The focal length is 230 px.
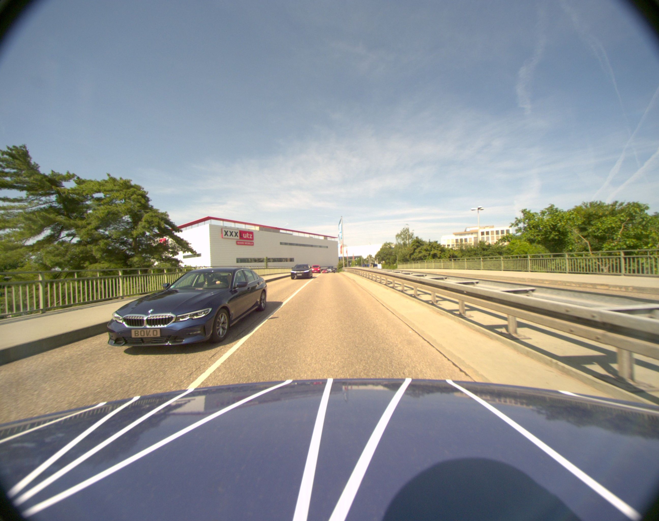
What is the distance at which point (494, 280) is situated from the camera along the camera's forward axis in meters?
14.4

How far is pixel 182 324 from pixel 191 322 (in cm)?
13

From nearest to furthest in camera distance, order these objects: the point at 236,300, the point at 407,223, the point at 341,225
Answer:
the point at 236,300 → the point at 407,223 → the point at 341,225

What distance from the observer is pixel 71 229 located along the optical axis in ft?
49.2

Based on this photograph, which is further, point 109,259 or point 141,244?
point 141,244

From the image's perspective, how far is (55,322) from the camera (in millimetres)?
6215

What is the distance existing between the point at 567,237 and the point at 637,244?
4.01 m

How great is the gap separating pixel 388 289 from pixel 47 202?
75.4 feet

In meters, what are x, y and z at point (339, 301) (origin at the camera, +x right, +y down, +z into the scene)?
(0.33, 1.55, 9.26)

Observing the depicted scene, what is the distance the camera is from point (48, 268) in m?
14.1

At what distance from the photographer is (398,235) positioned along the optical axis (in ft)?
146

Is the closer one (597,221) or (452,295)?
(452,295)

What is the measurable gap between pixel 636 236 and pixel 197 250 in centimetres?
3274

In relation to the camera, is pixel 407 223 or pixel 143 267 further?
pixel 407 223

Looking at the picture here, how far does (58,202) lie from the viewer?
51.3ft

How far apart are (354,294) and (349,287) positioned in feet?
9.70

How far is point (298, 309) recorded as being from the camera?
8.01 meters

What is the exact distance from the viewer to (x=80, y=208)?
15.7 meters

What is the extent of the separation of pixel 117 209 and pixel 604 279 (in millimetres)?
27198

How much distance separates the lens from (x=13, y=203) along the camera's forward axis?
1386 cm

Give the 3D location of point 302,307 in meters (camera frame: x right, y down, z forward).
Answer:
(-1.04, 1.62, 8.50)

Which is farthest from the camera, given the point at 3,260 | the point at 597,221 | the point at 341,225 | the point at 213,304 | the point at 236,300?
the point at 341,225

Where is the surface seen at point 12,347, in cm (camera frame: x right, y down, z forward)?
(-585, 155, 426)
